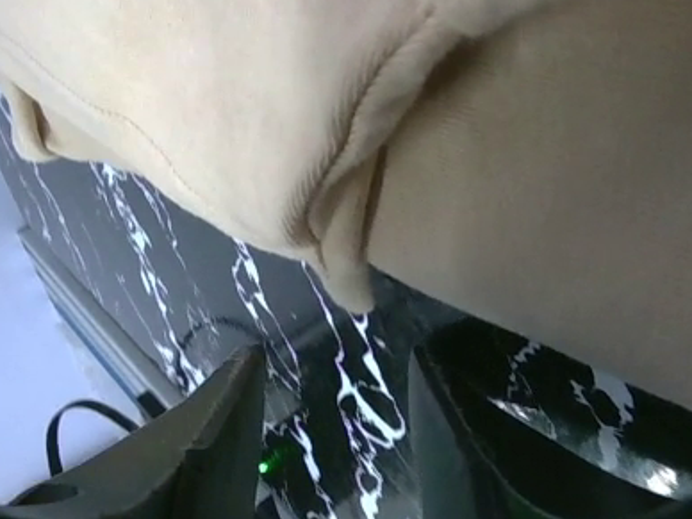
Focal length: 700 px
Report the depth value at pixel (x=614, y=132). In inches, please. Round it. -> 3 in
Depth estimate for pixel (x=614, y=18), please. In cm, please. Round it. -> 7 cm
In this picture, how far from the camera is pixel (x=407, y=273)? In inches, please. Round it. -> 4 in
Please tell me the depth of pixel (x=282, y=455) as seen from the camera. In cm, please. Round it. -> 28 cm
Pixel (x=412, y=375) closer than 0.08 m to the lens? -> no
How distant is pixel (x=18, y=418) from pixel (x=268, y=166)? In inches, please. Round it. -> 25 in
